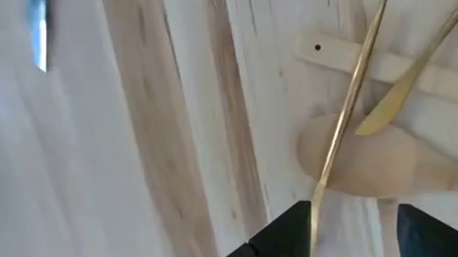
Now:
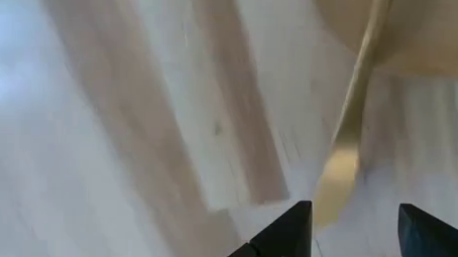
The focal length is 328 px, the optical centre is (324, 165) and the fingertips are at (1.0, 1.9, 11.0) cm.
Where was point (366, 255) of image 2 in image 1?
out of view
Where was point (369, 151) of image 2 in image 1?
[322, 230]
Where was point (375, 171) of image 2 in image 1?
[325, 242]
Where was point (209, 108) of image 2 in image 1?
[230, 202]
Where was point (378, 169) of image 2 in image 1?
[327, 241]
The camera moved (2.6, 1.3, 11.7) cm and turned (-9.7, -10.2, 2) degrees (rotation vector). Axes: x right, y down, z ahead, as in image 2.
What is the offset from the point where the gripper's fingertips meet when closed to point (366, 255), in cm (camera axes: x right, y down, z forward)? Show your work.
Same point in image 1: out of view, so can't triangulate
Depth by eye ~ 16.4 cm
Right of the camera = (x - centre x) * depth / focal length = (366 - 324) * 16.4 / 328 = 2.1 cm
Down from the camera = (y - centre y) * depth / focal length = (255 - 165) * 16.4 / 328 = 4.5 cm
Offset = (right, down, depth) - fingertips = (2.1, 4.5, 16.4) - (1.0, 1.9, 11.0) = (1.1, 2.6, 5.4) cm
Would closing now pinch that exact spot? no
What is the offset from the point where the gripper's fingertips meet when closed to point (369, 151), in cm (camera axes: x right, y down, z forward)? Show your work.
Same point in image 1: (322, 230)
Lens distortion: small
Without the rotation = (322, 230) rotated by (9.7, 10.2, -2) degrees = (382, 173)
Shift in y = 173 - 151 = 22 px
Pixels from centre = 173 - 165 = 8 px
Depth = (focal length * move down - pixels from centre * move ahead) / shift = (328 * 1.3 - 8 * 11.7) / 22 = (426.4 - 93.6) / 22 = 332.8 / 22 = 15.1 cm
Right of the camera = (x - centre x) * depth / focal length = (369 - 324) * 15.1 / 328 = 2.1 cm
Down from the camera = (y - centre y) * depth / focal length = (151 - 165) * 15.1 / 328 = -0.6 cm
Offset = (right, down, depth) - fingertips = (2.1, -0.6, 15.1) - (1.0, 1.9, 11.0) = (1.1, -2.5, 4.1) cm
Would closing now pinch that exact spot? no
